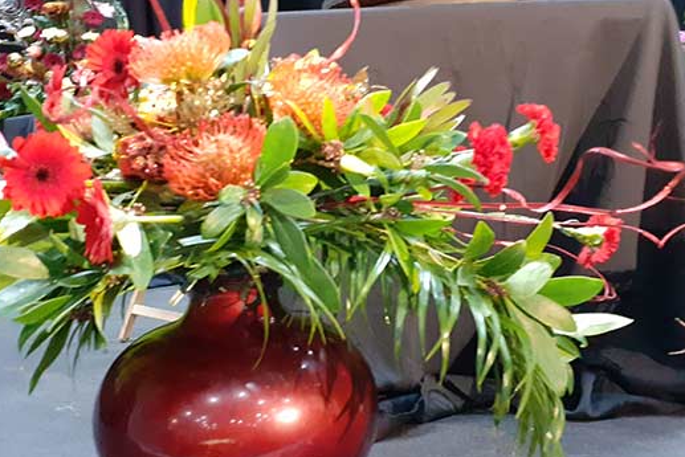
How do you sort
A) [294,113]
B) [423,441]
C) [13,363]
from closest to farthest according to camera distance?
[294,113] < [423,441] < [13,363]

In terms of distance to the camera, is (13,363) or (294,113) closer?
(294,113)

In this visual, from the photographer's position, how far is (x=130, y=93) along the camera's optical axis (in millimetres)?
556

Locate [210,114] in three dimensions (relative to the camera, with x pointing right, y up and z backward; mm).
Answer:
(-80, 68, -524)

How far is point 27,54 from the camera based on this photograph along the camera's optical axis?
8.06 ft

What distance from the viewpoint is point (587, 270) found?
1125 millimetres

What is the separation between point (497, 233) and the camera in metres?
1.13

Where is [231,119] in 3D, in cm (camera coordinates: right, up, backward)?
(-7, 6, -51)

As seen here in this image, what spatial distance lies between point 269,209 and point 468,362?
2.36 feet

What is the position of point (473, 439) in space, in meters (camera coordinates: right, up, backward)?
(0.16, -0.26, -1.05)

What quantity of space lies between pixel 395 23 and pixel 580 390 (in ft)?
1.76

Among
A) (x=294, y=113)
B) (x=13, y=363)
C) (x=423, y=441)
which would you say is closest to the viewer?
(x=294, y=113)

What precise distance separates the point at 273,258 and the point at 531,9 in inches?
28.0

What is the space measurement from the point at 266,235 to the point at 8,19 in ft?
7.84

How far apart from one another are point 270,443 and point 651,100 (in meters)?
0.75

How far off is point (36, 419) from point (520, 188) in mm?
737

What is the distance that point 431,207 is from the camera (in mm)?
590

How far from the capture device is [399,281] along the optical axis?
1.92 feet

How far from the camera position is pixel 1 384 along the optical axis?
4.71 ft

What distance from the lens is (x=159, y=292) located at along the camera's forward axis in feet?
8.08

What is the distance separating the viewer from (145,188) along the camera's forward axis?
53 centimetres

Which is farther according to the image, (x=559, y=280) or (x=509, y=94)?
(x=509, y=94)

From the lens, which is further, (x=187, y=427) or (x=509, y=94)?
(x=509, y=94)
